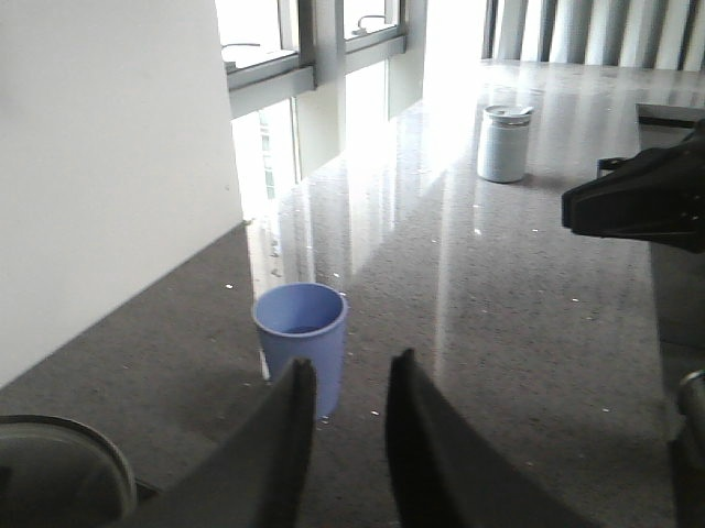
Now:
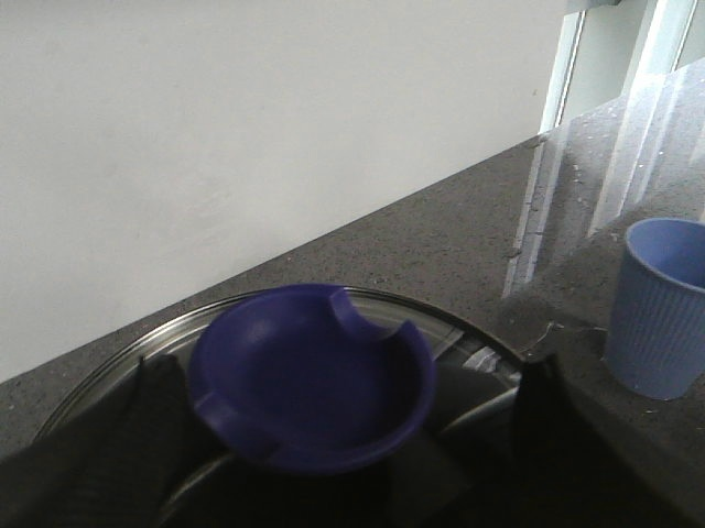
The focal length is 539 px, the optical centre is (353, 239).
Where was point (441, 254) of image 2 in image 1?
[151, 350]
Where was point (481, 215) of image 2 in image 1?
[190, 304]
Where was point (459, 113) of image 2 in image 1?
[156, 223]
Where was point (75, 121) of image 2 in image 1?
out of view
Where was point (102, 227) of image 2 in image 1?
out of view
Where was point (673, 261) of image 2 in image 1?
[302, 313]
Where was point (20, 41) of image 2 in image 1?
out of view
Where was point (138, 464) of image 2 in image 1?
on the gripper
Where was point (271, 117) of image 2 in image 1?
out of view
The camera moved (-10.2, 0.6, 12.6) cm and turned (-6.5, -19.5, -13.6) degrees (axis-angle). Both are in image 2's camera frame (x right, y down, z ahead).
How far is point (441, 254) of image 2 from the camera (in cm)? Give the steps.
Same point in image 1: (151, 350)
Lens distortion: small
Without the rotation = (151, 350) rotated by (6.5, 19.5, 13.6) degrees = (332, 257)
Parallax in x = 332 − 441 = -109 px
Pixels from centre = 332 − 353 = -21 px
Depth = (focal length × move right − pixels from centre × move ahead) / parallax = (539 × (-10.2) − (-21) × 12.6) / (-109) = (-5497.8 − (-264.6)) / (-109) = -5233.2 / (-109) = 48.0 cm
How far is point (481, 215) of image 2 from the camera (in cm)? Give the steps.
Same point in image 1: (190, 304)
Lens distortion: small
Without the rotation = (190, 304) rotated by (6.5, 19.5, 13.6) degrees = (374, 224)
Parallax in x = 374 − 481 = -107 px
Pixels from centre = 374 − 353 = 21 px
Depth = (focal length × move right − pixels from centre × move ahead) / parallax = (539 × (-10.2) − 21 × 12.6) / (-107) = (-5497.8 − 264.6) / (-107) = -5762.4 / (-107) = 53.9 cm
